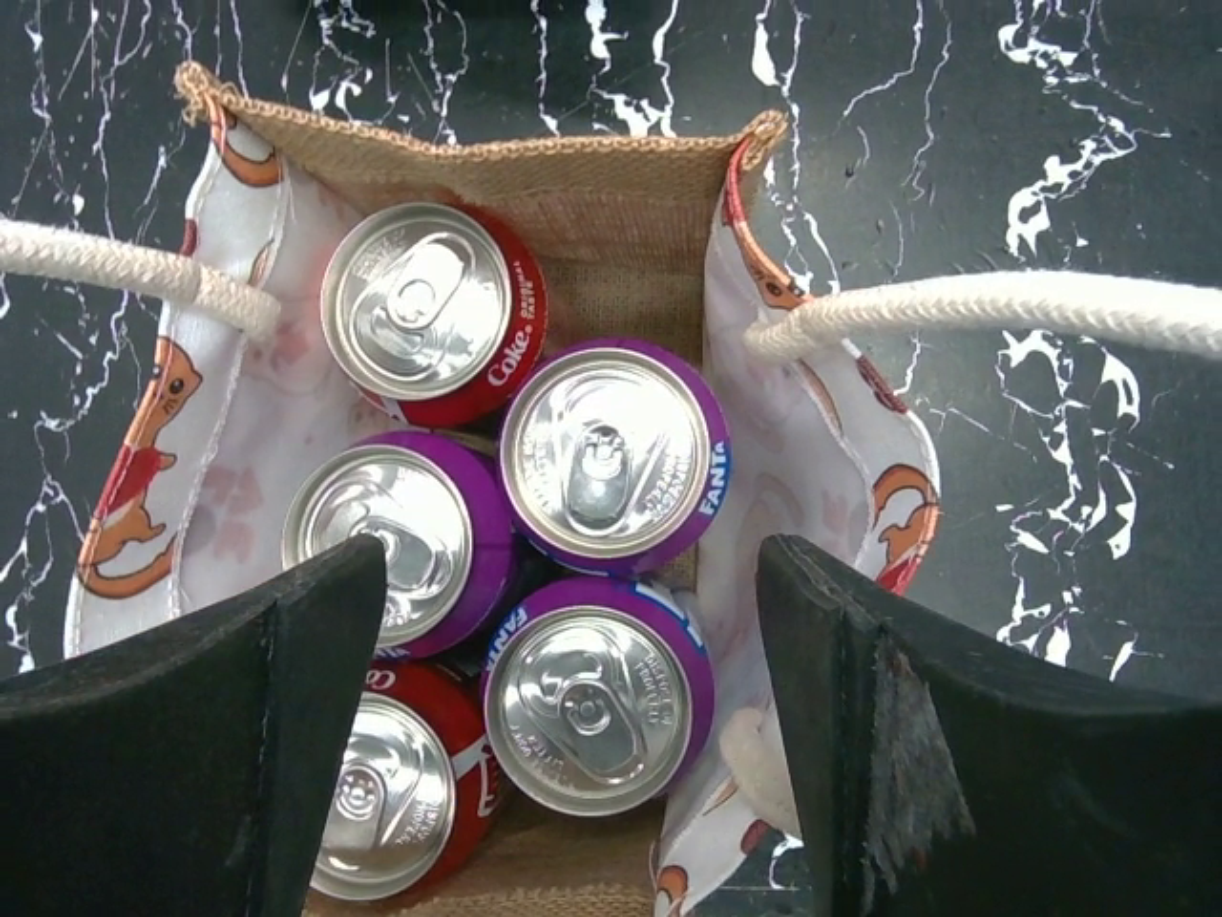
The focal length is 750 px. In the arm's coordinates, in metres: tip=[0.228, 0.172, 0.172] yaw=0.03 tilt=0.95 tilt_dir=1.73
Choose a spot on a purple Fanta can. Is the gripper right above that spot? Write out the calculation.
Purple Fanta can: pixel (613, 438)
Going straight down, the gripper lands at: (603, 541)
Error right in the image: about 0.003 m
Error up in the image: about 0.026 m
Image right, in the arm's axes = (cos(yaw), sin(yaw)) = (cos(0.03), sin(0.03)) = (1.000, 0.030)
Image up, in the arm's axes = (-sin(yaw), cos(yaw)) = (-0.030, 1.000)
Move = error right * image right + error up * image up = 0.003 * (1.000, 0.030) + 0.026 * (-0.030, 1.000) = (0.002, 0.026) m
Target = tip + move = (0.228, 0.172) + (0.002, 0.026) = (0.230, 0.198) m
Length of the move = sqrt(0.002^2 + 0.026^2) = 0.026 m
Lined up (within 0.02 m)? 0.026 >= 0.02, so no
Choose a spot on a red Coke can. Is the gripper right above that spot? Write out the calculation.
Red Coke can: pixel (434, 297)
Going straight down, the gripper lands at: (603, 541)
Error right in the image: about -0.046 m
Error up in the image: about 0.064 m
Image right, in the arm's axes = (cos(yaw), sin(yaw)) = (cos(0.03), sin(0.03)) = (1.000, 0.030)
Image up, in the arm's axes = (-sin(yaw), cos(yaw)) = (-0.030, 1.000)
Move = error right * image right + error up * image up = -0.046 * (1.000, 0.030) + 0.064 * (-0.030, 1.000) = (-0.048, 0.063) m
Target = tip + move = (0.228, 0.172) + (-0.048, 0.063) = (0.180, 0.235) m
Length of the move = sqrt((-0.048)^2 + 0.063^2) = 0.079 m
Lined up (within 0.02 m)? 0.079 >= 0.02, so no
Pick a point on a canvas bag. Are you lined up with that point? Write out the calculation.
Canvas bag: pixel (634, 224)
Going straight down, the gripper lands at: (603, 541)
Error right in the image: about 0.006 m
Error up in the image: about 0.088 m
Image right, in the arm's axes = (cos(yaw), sin(yaw)) = (cos(0.03), sin(0.03)) = (1.000, 0.030)
Image up, in the arm's axes = (-sin(yaw), cos(yaw)) = (-0.030, 1.000)
Move = error right * image right + error up * image up = 0.006 * (1.000, 0.030) + 0.088 * (-0.030, 1.000) = (0.003, 0.088) m
Target = tip + move = (0.228, 0.172) + (0.003, 0.088) = (0.231, 0.260) m
Length of the move = sqrt(0.003^2 + 0.088^2) = 0.088 m
Lined up (within 0.02 m)? 0.088 >= 0.02, so no
